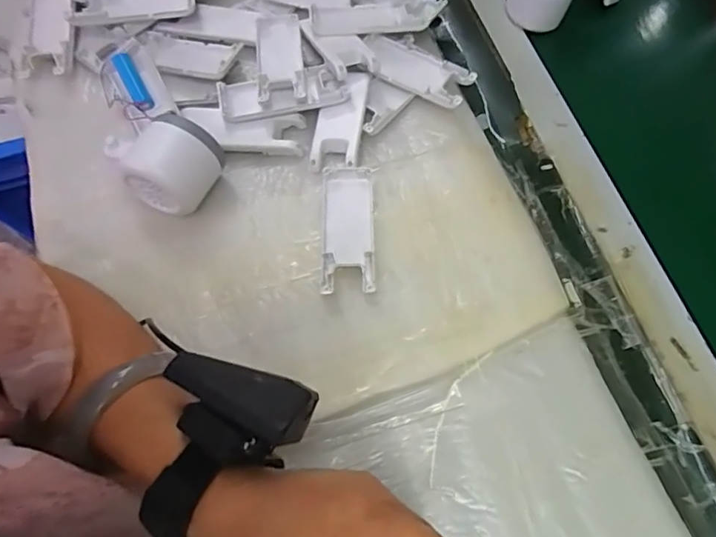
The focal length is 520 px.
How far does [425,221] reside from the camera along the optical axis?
1.300 feet

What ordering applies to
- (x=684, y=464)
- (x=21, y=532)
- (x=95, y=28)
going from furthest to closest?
1. (x=95, y=28)
2. (x=684, y=464)
3. (x=21, y=532)

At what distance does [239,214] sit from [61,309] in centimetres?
15.6

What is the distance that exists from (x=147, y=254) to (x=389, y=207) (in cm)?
18.6

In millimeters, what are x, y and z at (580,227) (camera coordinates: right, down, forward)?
(182, -34, 404)

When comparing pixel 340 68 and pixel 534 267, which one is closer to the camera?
pixel 534 267

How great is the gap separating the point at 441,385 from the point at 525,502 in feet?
0.292

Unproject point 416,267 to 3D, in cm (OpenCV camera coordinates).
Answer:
(4.5, -0.1, 38.4)

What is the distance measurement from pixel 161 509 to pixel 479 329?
21.9cm

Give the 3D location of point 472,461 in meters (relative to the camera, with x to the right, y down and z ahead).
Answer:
(0.076, 0.125, 0.334)

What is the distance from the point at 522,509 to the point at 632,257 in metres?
0.208

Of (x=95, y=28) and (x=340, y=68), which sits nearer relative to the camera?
(x=340, y=68)

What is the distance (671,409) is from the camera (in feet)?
1.129

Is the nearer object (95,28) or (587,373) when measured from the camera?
(587,373)

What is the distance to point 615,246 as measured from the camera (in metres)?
0.394

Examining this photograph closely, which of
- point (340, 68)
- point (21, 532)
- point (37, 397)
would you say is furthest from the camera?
point (340, 68)

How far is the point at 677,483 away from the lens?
0.325 metres

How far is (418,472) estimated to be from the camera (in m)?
0.334

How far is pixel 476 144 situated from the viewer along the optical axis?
16.49 inches

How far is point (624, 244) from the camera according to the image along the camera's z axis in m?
0.394

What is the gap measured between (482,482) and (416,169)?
0.770 ft

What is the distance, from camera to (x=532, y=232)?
0.394m

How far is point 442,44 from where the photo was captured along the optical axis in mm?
488
